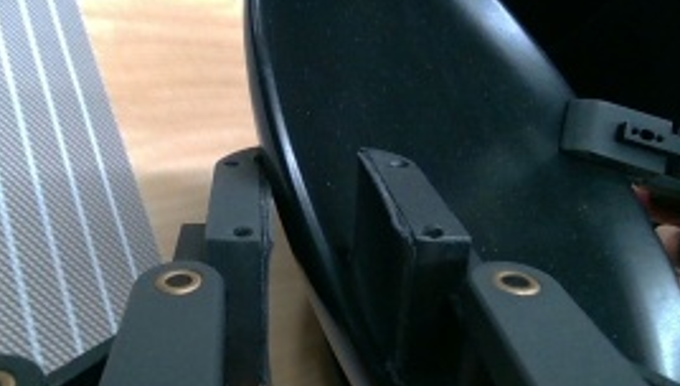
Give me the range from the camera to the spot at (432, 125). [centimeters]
Roughly 20.2 centimeters.
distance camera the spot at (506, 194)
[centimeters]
Roughly 21.3 centimeters from the viewpoint.
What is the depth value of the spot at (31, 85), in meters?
Around 0.195 meters.
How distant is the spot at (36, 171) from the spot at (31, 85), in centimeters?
approx 3.9 centimeters
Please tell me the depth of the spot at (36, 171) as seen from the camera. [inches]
Approximately 7.1 inches.
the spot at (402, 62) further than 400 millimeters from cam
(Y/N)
N
